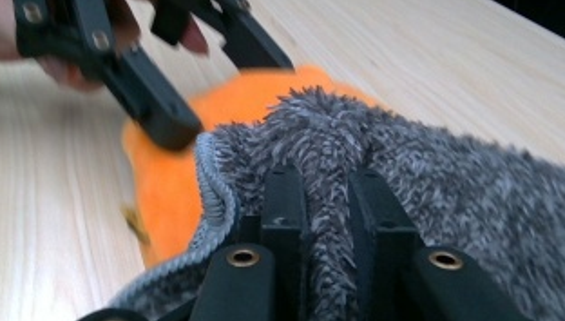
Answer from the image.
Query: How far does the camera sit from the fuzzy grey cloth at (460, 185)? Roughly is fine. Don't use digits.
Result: eighty-five millimetres
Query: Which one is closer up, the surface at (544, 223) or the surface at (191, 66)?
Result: the surface at (544, 223)
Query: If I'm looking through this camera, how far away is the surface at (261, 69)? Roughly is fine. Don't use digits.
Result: one hundred ninety-two millimetres
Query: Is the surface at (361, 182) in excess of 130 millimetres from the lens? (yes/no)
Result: no
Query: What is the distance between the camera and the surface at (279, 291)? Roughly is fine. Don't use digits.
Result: seventy-four millimetres
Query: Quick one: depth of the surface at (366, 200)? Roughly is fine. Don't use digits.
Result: eighty-three millimetres
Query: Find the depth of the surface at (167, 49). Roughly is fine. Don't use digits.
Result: three hundred fifty-eight millimetres
